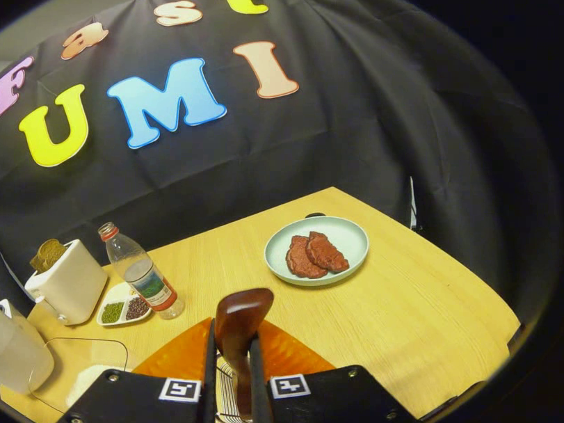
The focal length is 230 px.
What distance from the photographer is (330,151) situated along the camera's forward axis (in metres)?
0.869

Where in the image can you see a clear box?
[80, 375]

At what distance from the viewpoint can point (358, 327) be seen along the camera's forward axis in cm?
26.4

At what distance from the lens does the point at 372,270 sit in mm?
361

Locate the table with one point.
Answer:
(406, 318)

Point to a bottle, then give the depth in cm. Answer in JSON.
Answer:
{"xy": [142, 276], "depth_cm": 29.4}

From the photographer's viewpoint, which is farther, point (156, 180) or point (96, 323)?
point (156, 180)

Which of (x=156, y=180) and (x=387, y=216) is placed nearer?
(x=387, y=216)

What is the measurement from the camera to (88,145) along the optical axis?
55.1cm

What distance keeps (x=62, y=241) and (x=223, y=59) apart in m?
1.060

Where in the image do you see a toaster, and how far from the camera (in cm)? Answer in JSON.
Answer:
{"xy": [68, 283], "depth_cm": 30.8}

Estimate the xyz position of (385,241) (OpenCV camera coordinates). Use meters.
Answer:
(0.215, 0.064, 0.419)

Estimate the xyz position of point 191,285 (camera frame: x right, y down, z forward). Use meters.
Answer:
(-0.187, 0.180, 0.425)

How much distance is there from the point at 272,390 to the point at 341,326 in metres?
0.257

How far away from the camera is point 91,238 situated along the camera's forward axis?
0.641 metres

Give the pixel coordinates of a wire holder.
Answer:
[226,403]

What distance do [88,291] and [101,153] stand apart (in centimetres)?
55.5

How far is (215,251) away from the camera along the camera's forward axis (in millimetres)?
536

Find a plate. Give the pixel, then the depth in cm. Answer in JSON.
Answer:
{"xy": [347, 234], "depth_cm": 44.5}

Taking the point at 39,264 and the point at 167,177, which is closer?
the point at 39,264

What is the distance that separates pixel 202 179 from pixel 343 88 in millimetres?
696

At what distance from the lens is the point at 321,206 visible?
0.632 meters

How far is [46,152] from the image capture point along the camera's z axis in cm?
45.7
